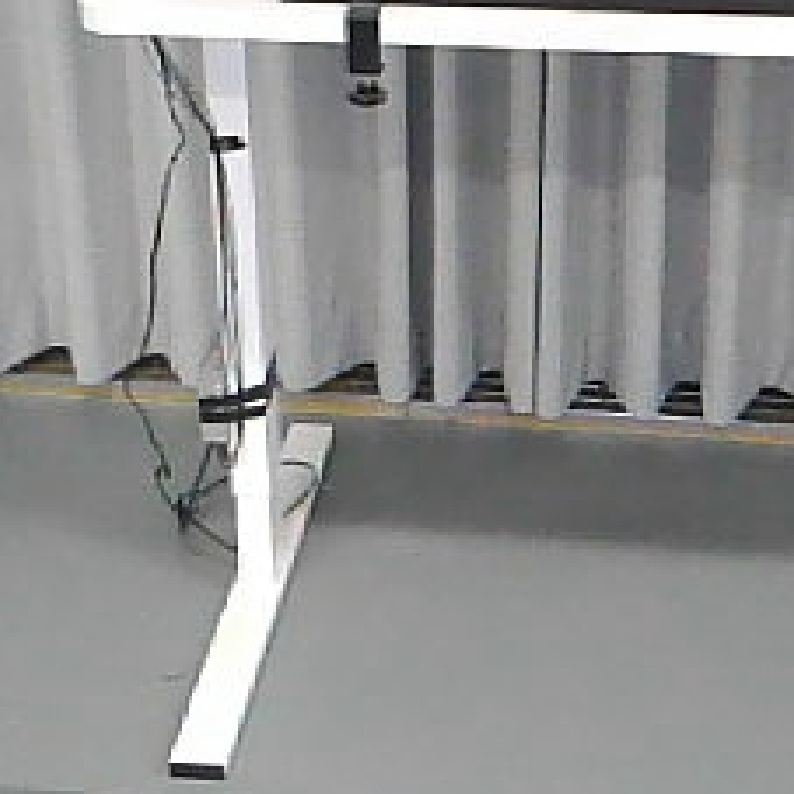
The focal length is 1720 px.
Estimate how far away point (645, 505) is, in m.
2.296
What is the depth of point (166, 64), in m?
2.263
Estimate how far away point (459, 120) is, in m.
2.291
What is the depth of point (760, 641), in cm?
203.7
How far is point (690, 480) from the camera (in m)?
2.360
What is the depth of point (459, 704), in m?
1.944
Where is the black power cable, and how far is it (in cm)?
(183, 120), 228.4 cm
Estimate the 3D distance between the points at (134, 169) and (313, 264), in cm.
28.7
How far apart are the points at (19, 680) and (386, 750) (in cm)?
45.7
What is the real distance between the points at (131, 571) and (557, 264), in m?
0.687
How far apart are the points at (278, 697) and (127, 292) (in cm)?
73.1
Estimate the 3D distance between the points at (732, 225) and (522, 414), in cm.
42.5
